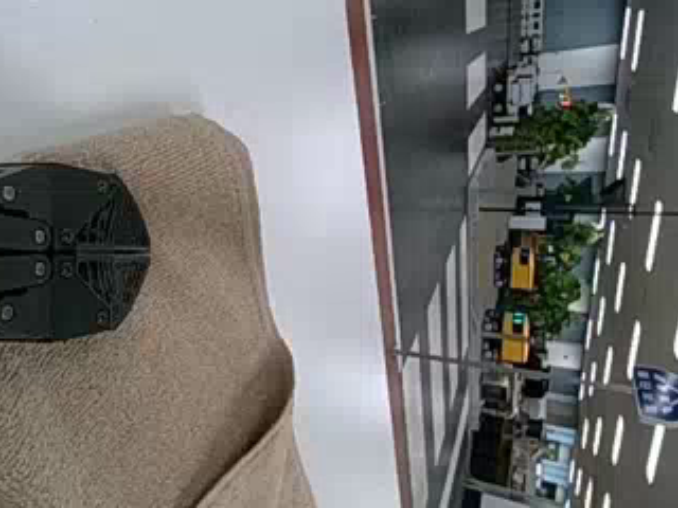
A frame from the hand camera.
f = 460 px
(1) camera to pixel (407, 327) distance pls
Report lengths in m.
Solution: 4.05 meters
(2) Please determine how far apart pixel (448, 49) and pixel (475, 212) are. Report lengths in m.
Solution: 2.64 meters
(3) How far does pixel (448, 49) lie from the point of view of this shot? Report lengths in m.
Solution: 4.97 meters
